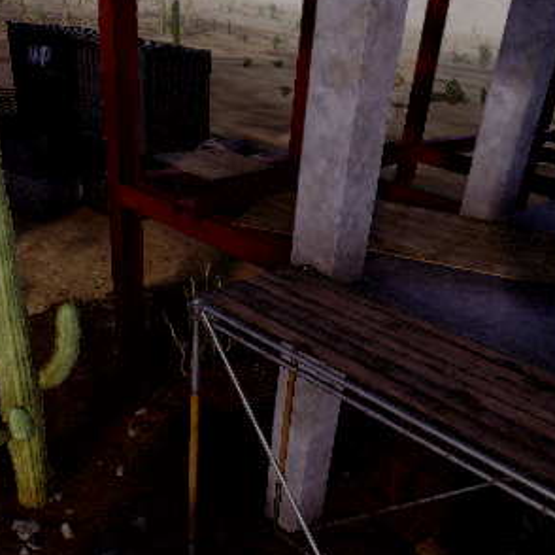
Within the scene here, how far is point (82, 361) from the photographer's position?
12076 mm

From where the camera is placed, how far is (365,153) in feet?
20.9

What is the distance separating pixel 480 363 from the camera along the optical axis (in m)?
4.94

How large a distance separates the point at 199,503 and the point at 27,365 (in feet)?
10.3

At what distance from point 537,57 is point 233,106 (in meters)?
55.5

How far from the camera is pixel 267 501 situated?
8.36 meters

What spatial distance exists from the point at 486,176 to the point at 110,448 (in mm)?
7272

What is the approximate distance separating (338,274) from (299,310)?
4.37 feet

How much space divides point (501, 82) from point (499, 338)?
4.63 meters

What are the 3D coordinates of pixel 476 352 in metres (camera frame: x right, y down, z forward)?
(1.72, 0.67, 5.07)

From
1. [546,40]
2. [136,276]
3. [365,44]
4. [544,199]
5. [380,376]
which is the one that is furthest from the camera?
[544,199]

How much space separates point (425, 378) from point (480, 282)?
10.3ft

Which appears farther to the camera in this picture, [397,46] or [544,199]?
[544,199]

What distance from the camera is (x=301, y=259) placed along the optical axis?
6903mm

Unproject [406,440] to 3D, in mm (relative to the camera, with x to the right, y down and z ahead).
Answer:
(1780, 2268, 7956)

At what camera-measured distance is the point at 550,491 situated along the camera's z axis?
3.51 m

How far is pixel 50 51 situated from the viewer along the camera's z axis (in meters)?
18.9

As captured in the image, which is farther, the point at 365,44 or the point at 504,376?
the point at 365,44

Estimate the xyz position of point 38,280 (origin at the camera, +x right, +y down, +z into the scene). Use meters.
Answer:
(-5.69, 0.19, 14.89)

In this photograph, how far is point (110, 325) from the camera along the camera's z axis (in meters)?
13.3

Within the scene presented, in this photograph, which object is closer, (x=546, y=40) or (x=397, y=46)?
(x=397, y=46)

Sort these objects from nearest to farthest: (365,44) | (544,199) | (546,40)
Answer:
1. (365,44)
2. (546,40)
3. (544,199)

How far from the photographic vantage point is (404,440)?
795 cm
